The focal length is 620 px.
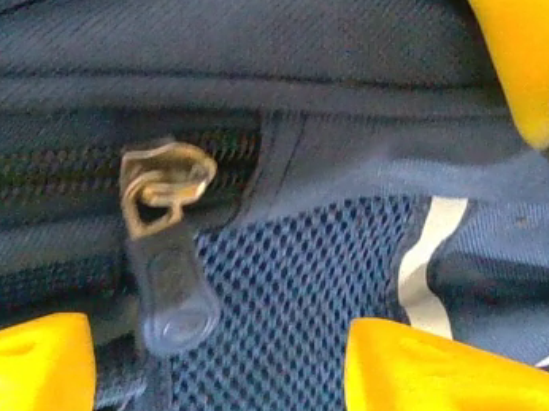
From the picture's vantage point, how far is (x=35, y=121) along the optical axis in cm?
8.3

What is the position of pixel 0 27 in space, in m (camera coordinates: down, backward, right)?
(-0.023, -0.077, -0.036)

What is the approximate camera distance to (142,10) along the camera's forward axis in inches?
3.22

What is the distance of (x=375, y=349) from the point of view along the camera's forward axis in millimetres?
82

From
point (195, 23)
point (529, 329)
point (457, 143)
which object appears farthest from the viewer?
point (529, 329)

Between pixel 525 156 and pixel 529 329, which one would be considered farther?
pixel 529 329

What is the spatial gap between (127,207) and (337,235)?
62 millimetres

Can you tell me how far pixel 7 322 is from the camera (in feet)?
0.36

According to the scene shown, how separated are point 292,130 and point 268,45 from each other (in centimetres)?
1.4

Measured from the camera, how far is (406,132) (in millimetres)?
104

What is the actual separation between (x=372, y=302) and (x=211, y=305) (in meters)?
0.06

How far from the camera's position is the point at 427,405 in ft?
0.23

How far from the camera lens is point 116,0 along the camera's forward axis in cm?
8.2

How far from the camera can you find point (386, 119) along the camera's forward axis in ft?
0.33

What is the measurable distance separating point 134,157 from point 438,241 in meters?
0.09

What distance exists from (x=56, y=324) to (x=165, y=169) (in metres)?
0.03

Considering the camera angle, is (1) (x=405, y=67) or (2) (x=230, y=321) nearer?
(1) (x=405, y=67)

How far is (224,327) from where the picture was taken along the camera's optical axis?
135mm

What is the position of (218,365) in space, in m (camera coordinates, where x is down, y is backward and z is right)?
(0.035, -0.137, -0.012)

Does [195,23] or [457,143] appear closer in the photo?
[195,23]

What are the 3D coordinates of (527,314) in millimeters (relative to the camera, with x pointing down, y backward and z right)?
(29, -175, 67)

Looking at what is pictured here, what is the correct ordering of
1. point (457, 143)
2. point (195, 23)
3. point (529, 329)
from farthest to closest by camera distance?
point (529, 329)
point (457, 143)
point (195, 23)

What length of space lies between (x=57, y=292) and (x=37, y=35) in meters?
0.05
